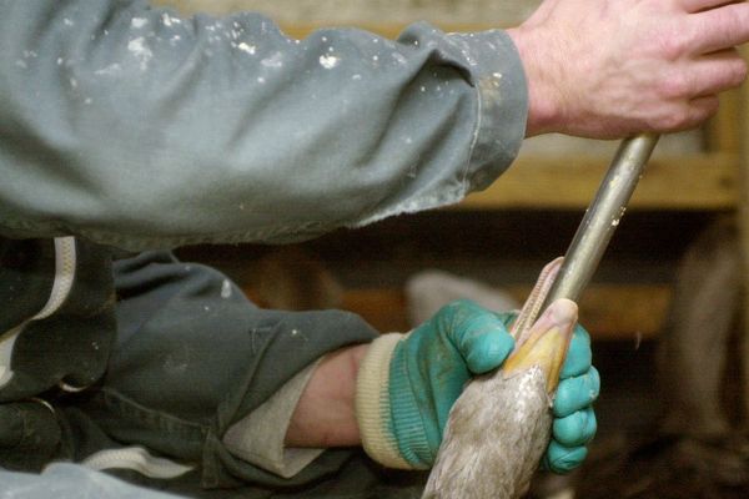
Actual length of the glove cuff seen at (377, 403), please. 0.10 m.
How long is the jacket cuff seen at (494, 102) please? 0.10 m.
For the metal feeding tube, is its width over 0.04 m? No.
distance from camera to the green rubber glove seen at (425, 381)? 1.37 m.
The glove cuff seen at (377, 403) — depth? 1.39 m.
